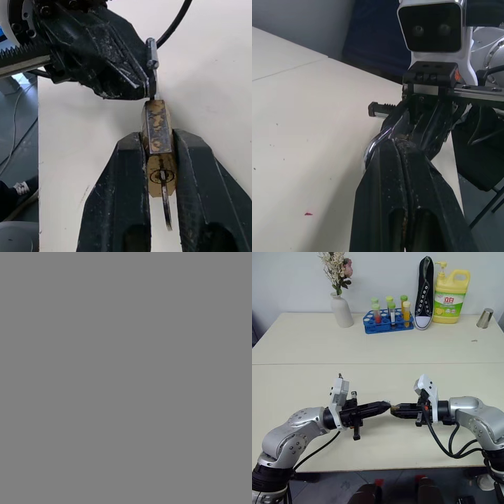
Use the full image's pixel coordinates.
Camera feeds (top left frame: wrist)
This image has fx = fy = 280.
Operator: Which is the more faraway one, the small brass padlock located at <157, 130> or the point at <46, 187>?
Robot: The point at <46, 187>.
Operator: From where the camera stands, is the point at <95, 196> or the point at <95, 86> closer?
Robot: The point at <95, 196>.
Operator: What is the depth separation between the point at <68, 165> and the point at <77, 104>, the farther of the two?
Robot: Roughly 4.8 cm.
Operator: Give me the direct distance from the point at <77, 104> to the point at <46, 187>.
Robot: Roughly 9.9 cm.
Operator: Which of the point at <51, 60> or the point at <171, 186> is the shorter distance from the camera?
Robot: The point at <171, 186>.
